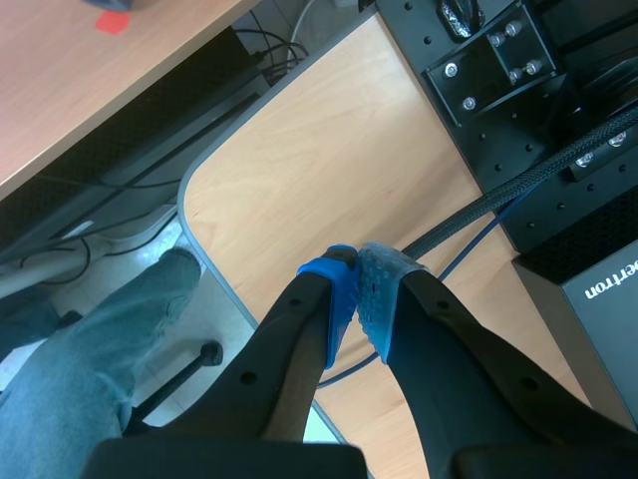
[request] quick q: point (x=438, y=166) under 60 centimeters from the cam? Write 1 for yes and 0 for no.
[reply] 1
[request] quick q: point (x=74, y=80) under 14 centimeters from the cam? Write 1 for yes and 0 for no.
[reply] 0
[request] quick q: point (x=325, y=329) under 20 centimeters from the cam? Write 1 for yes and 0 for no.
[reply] 1
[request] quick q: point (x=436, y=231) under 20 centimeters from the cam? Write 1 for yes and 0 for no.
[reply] 0
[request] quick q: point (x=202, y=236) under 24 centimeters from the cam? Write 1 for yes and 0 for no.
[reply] 0
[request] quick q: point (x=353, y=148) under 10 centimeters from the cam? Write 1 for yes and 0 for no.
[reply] 0
